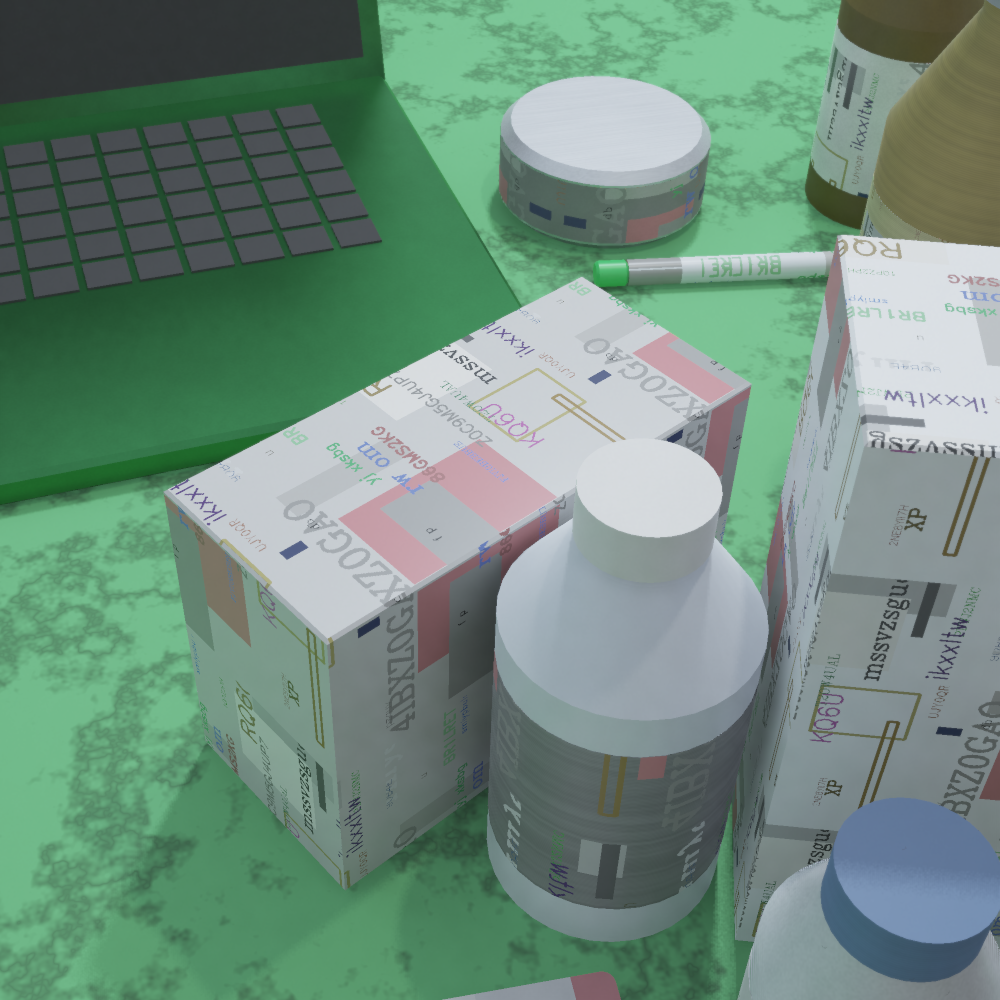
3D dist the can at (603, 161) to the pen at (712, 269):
0.06 m
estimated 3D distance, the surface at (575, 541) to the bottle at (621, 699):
0.03 m
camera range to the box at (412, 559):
0.33 m
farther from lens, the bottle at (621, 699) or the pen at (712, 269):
The pen
